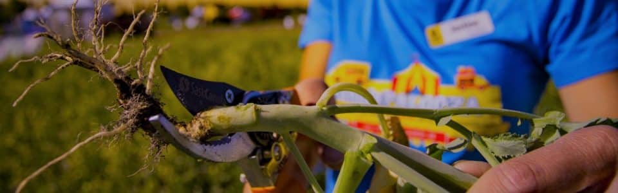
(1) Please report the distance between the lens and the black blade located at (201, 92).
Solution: Approx. 28.5 inches.
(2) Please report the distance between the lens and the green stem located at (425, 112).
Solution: Approx. 28.5 inches.
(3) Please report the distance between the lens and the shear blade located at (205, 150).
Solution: Approx. 27.6 inches.
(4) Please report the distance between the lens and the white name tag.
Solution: Approx. 39.2 inches.
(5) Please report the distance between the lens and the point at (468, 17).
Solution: Approx. 39.0 inches.
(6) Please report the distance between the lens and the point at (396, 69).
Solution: Approx. 40.5 inches.
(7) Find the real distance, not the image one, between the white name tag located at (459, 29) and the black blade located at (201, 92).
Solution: Approx. 14.3 inches.
